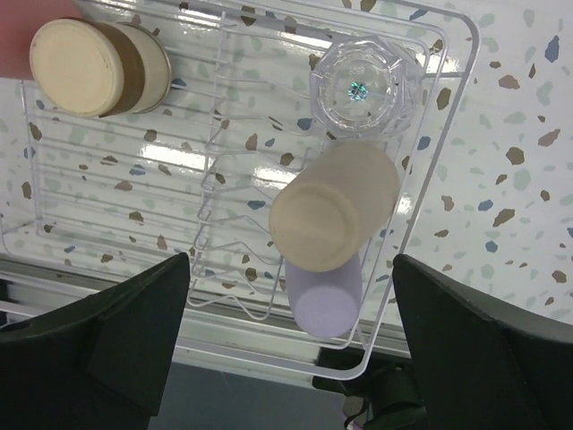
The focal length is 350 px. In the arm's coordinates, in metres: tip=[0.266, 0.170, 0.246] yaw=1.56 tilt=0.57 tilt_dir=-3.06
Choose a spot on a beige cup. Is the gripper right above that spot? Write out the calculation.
Beige cup: pixel (341, 199)
Going straight down, the gripper lands at: (298, 213)
Error right in the picture ≈ 0.025 m
Error up in the picture ≈ 0.011 m
Picture right, in the arm's axes = (cos(yaw), sin(yaw)) = (cos(1.56), sin(1.56)) = (0.011, 1.000)
Picture up, in the arm's axes = (-sin(yaw), cos(yaw)) = (-1.000, 0.011)
Move = error right × picture right + error up × picture up = 0.025 × (0.011, 1.000) + 0.011 × (-1.000, 0.011) = (-0.011, 0.025) m
Target = tip + move = (0.266, 0.170) + (-0.011, 0.025) = (0.255, 0.195) m
Distance to move = √((-0.011)² + 0.025²) = 0.027 m
Lined up (within 0.02 m)? 0.027 ≥ 0.02, so no
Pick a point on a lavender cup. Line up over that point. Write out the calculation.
Lavender cup: pixel (325, 299)
Going straight down, the gripper lands at: (298, 213)
Error right in the picture ≈ 0.020 m
Error up in the picture ≈ -0.081 m
Picture right, in the arm's axes = (cos(yaw), sin(yaw)) = (cos(1.56), sin(1.56)) = (0.011, 1.000)
Picture up, in the arm's axes = (-sin(yaw), cos(yaw)) = (-1.000, 0.011)
Move = error right × picture right + error up × picture up = 0.020 × (0.011, 1.000) + (-0.081) × (-1.000, 0.011) = (0.081, 0.019) m
Target = tip + move = (0.266, 0.170) + (0.081, 0.019) = (0.347, 0.189) m
Distance to move = √(0.081² + 0.019²) = 0.083 m
Already lined up (within 0.02 m)? 0.083 ≥ 0.02, so no
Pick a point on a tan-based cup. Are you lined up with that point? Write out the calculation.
Tan-based cup: pixel (98, 69)
Going straight down, the gripper lands at: (298, 213)
Error right in the picture ≈ -0.143 m
Error up in the picture ≈ 0.088 m
Picture right, in the arm's axes = (cos(yaw), sin(yaw)) = (cos(1.56), sin(1.56)) = (0.011, 1.000)
Picture up, in the arm's axes = (-sin(yaw), cos(yaw)) = (-1.000, 0.011)
Move = error right × picture right + error up × picture up = -0.143 × (0.011, 1.000) + 0.088 × (-1.000, 0.011) = (-0.090, -0.142) m
Target = tip + move = (0.266, 0.170) + (-0.090, -0.142) = (0.176, 0.028) m
Distance to move = √((-0.090)² + (-0.142)²) = 0.168 m
Lined up (within 0.02 m)? 0.168 ≥ 0.02, so no
